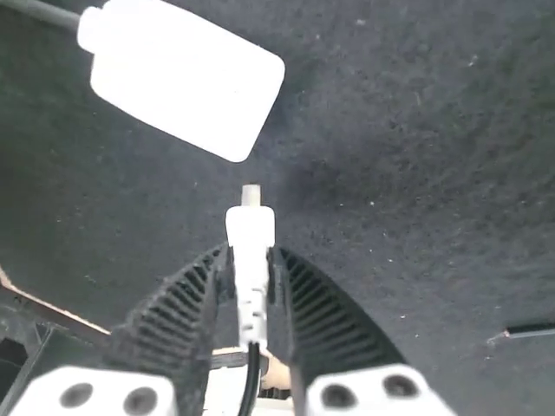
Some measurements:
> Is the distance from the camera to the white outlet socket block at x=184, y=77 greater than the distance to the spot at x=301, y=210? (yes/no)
no
